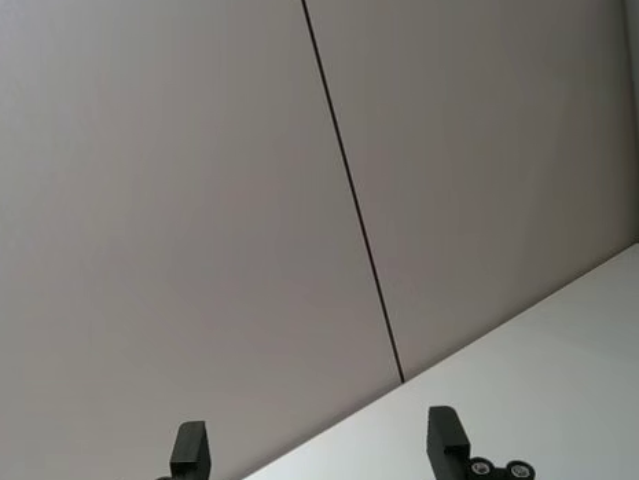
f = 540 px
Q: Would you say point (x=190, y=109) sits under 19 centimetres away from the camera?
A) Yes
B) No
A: B
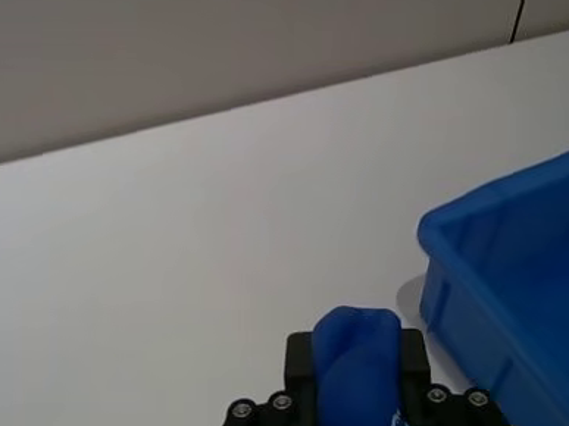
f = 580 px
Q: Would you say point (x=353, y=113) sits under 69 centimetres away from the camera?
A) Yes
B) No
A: A
